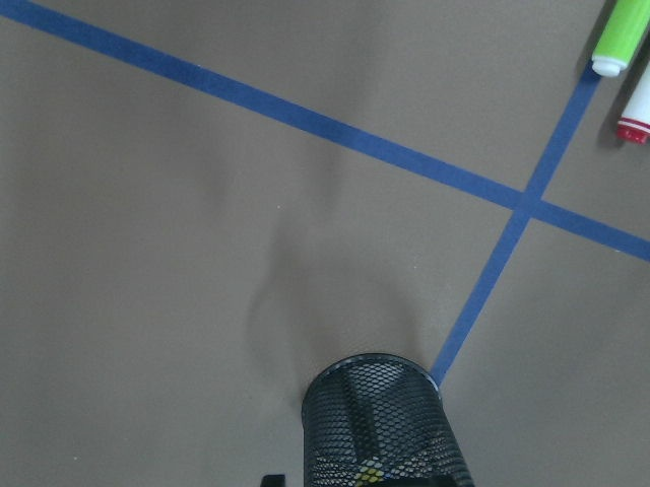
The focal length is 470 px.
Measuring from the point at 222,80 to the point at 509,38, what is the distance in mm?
131

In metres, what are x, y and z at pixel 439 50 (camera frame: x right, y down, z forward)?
(0.052, -0.089, 0.213)

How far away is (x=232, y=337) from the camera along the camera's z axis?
258 millimetres

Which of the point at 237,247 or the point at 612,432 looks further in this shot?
the point at 612,432

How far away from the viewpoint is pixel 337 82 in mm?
217

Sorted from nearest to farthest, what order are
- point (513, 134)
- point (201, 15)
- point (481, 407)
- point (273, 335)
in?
point (201, 15), point (513, 134), point (273, 335), point (481, 407)

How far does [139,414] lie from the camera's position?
273mm

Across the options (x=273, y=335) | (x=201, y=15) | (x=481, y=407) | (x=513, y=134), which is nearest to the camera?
(x=201, y=15)

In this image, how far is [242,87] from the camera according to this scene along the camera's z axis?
0.709ft

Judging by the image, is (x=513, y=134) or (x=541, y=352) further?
(x=541, y=352)

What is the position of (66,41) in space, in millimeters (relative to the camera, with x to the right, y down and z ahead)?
(-114, -90, 207)

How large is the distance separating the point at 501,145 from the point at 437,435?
141mm

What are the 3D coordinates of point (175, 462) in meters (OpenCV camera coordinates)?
(-0.091, 0.131, 0.285)

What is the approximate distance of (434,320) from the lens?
0.851 ft

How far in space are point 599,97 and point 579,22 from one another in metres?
0.036

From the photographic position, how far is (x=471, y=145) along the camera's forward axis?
228 millimetres

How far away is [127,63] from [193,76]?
29 mm

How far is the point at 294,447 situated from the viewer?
0.936 ft

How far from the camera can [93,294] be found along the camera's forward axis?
24.7 centimetres

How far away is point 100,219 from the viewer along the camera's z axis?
23.4cm

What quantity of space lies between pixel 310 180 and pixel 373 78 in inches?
2.18

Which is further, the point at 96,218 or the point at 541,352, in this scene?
the point at 541,352

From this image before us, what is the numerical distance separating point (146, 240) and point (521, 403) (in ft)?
0.761
